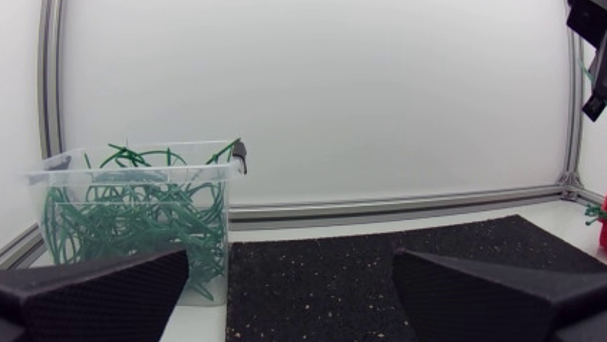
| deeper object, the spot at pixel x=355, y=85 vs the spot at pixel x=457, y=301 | spot at pixel x=355, y=85 |
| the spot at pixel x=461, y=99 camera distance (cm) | 67.0 |
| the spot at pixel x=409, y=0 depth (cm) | 60.0 |
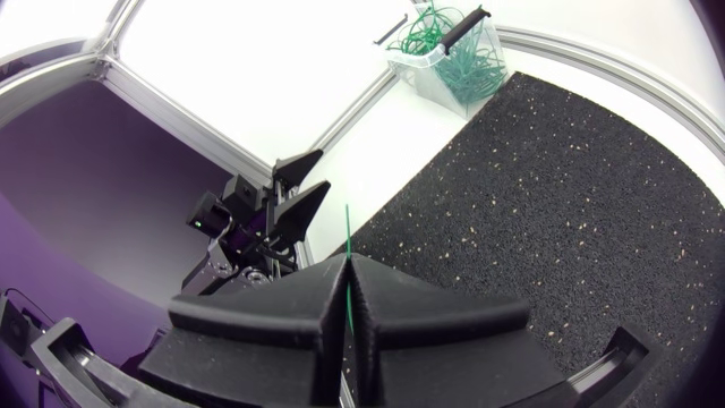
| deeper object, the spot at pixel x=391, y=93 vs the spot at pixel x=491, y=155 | spot at pixel x=391, y=93 |
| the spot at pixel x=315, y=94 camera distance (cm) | 70.4 |
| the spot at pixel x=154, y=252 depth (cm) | 122.5 |
